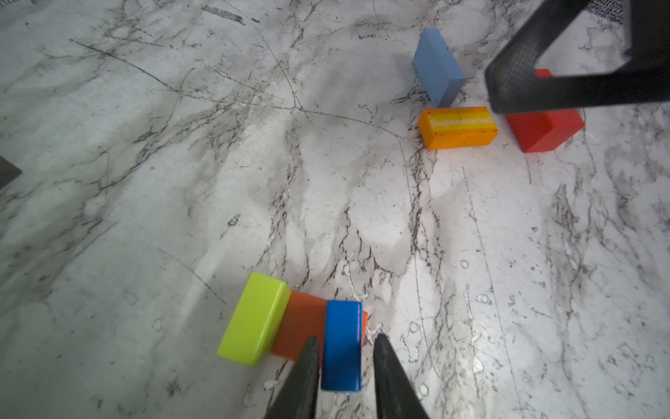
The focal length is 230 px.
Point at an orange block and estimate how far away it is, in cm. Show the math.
Location: (450, 127)
Endpoints: (420, 130), (494, 123)
Apparent size = sqrt((494 - 420)**2 + (130 - 123)**2) = 74 px
Actual size ~ 6.0 cm
Distance = focal length * actual size / apparent size = 230 * 6.0 / 74 = 18.6 cm
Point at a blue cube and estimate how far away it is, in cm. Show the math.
Location: (340, 370)
Endpoints: (323, 345), (361, 346)
Apparent size = sqrt((361 - 323)**2 + (346 - 345)**2) = 38 px
Actual size ~ 1.4 cm
Distance = focal length * actual size / apparent size = 230 * 1.4 / 38 = 8.5 cm
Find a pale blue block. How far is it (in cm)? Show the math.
Location: (440, 73)
Endpoints: (421, 34), (454, 100)
Apparent size = sqrt((454 - 421)**2 + (100 - 34)**2) = 74 px
Actual size ~ 6.4 cm
Distance = focal length * actual size / apparent size = 230 * 6.4 / 74 = 19.9 cm
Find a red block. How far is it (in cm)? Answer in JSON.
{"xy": [543, 130], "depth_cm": 18.3}
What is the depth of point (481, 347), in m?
0.138
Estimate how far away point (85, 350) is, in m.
0.117
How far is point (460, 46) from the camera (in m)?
0.250
